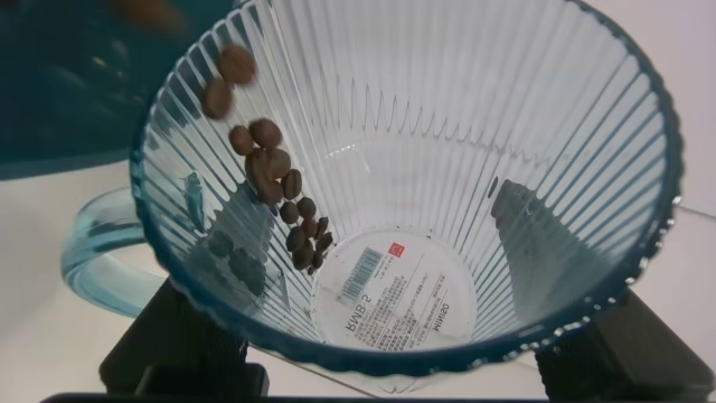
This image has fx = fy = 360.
Give the 3D distance separating the spot at pixel (671,344) and the spot at pixel (34,366). I need it in centimetres. Number only. 31.6
Less than 20 centimeters between the lens and the spot at pixel (671,344)? Answer yes or no. Yes
Is the spot at pixel (82,205) farther from the camera than the spot at pixel (67,372), or is it the other way around? spot at pixel (67,372)
What's the distance to the spot at pixel (72,364) from the camera position? I need it in centimetres. Number only. 25.6
Could you tell me how far apart the spot at pixel (58,329) and the spot at pixel (82,205) really are? I need it in centimetres. Number only. 8.8
Find which of the spot at pixel (34,366) and the spot at pixel (28,196) lies farther from the camera. spot at pixel (34,366)
